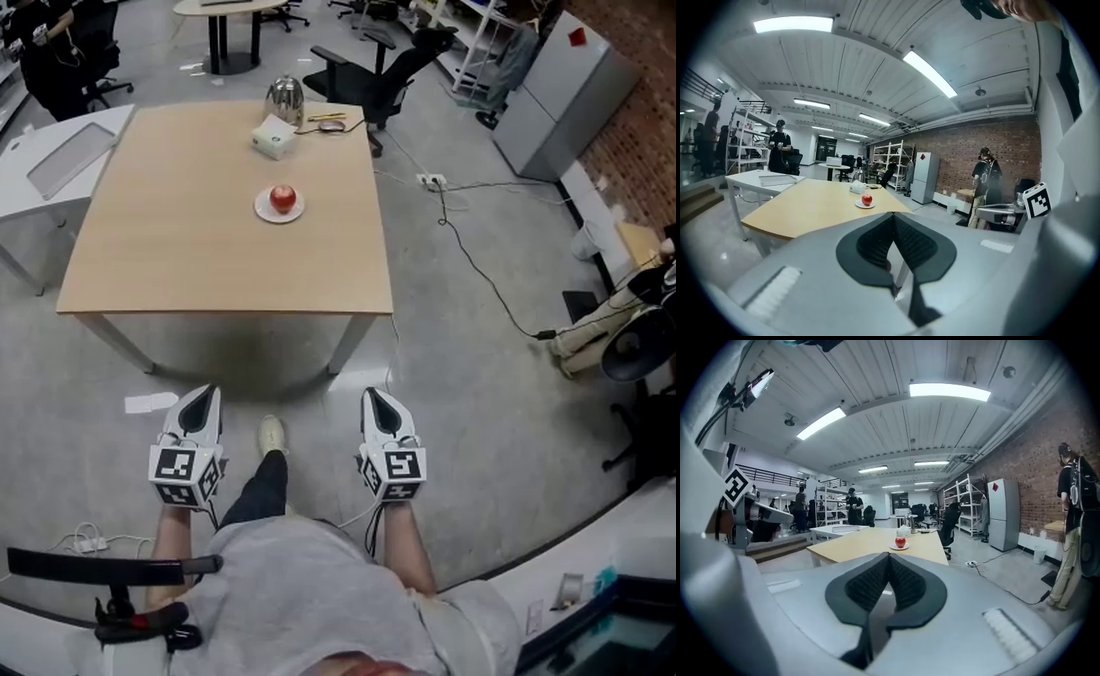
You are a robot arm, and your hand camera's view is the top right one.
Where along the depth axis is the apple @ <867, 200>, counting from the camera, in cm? About 67.5 cm.
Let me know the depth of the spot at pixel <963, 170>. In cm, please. About 229.9 cm.
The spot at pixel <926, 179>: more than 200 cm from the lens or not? Yes.
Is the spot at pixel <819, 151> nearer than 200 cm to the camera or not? No.
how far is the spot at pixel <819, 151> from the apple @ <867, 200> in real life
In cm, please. About 575.9 cm.
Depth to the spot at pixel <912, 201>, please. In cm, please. About 285.3 cm.
